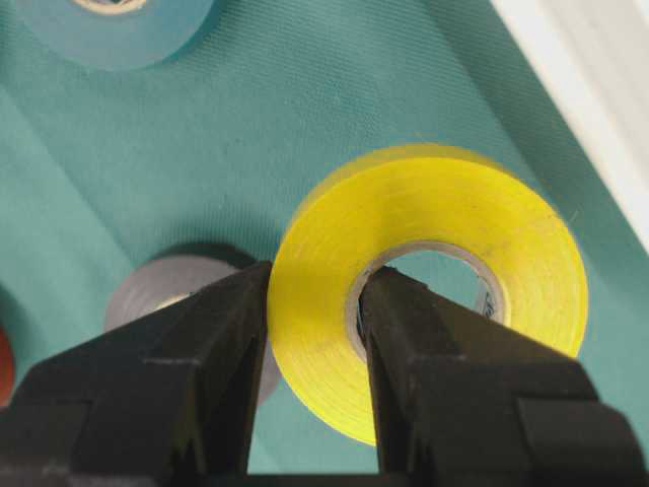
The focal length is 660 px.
Give the depth of point (230, 109) relative to the camera.
220 mm.
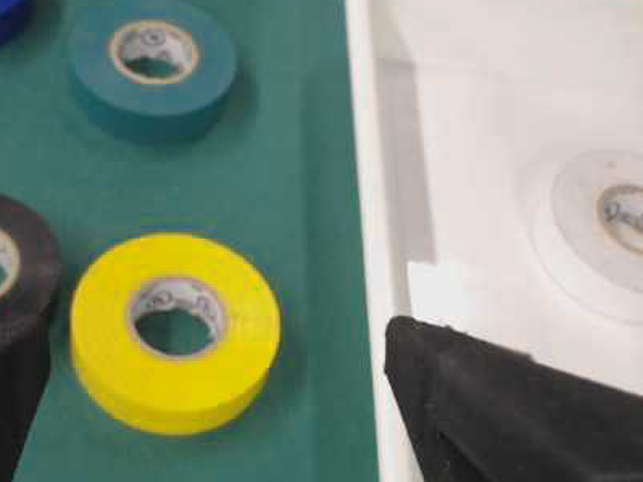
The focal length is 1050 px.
Give the depth of point (321, 323) relative to the camera.
400 mm.
